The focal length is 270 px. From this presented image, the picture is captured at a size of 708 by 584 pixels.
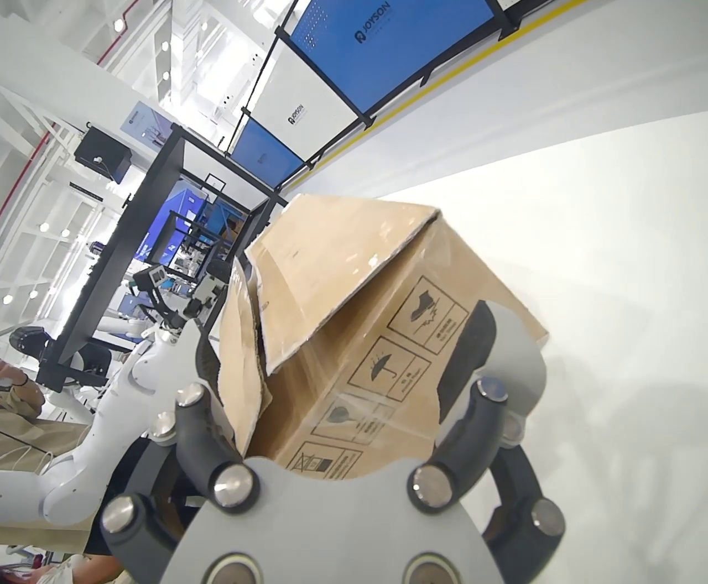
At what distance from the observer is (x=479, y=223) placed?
32.2 centimetres

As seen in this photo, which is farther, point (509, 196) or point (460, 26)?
point (460, 26)

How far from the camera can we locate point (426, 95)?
7.000ft

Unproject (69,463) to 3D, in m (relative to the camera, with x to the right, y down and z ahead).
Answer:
(-0.496, 0.310, 0.446)

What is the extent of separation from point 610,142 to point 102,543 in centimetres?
120.0

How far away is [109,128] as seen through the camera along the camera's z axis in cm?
298.0

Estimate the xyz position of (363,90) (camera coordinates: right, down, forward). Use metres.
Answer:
(0.175, -1.962, 2.529)

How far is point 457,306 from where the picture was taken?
0.177 meters

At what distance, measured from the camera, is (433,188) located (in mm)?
423

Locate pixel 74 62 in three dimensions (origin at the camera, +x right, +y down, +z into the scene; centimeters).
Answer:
(-311.5, -265.1, 267.6)

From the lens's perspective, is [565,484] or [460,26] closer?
[565,484]

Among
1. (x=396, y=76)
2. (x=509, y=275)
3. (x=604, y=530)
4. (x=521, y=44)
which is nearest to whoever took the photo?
(x=604, y=530)

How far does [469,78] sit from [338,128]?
166.6 centimetres

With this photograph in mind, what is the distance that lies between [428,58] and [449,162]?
1.204 meters

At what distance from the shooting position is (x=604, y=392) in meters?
0.174

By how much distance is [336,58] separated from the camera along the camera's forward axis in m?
2.323

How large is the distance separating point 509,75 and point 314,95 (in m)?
1.997

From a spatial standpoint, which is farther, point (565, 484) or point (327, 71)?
point (327, 71)

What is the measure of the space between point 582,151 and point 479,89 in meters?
1.877

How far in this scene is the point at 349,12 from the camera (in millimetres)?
1906

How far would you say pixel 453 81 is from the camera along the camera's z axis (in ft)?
6.233

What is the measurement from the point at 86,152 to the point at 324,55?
302.2cm

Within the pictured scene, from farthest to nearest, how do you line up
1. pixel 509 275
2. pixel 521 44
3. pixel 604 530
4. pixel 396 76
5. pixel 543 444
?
pixel 396 76
pixel 521 44
pixel 509 275
pixel 543 444
pixel 604 530
